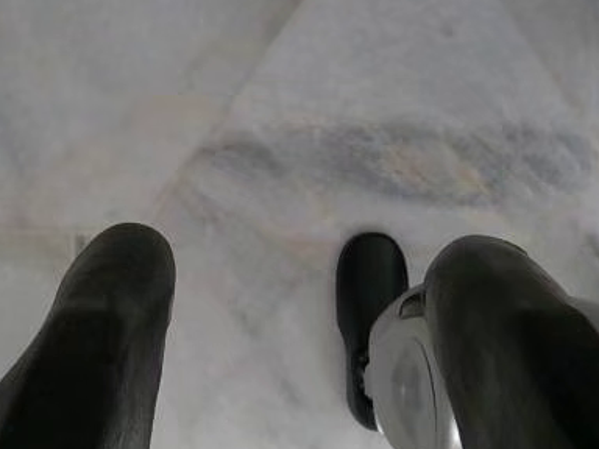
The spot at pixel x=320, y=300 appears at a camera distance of 0.64 metres.
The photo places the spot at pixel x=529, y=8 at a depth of 0.63 metres.
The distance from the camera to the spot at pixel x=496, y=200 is 0.64 metres.
